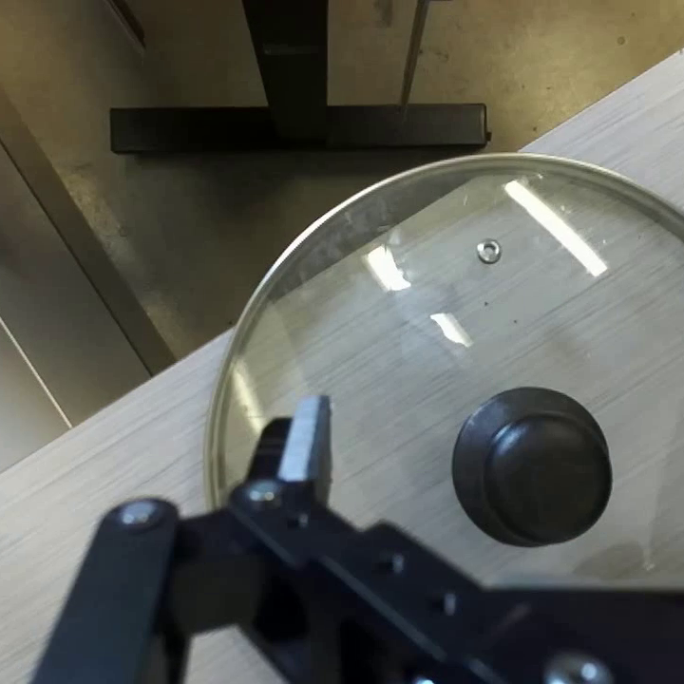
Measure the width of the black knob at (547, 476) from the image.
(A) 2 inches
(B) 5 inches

A

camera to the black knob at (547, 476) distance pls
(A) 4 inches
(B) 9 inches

B

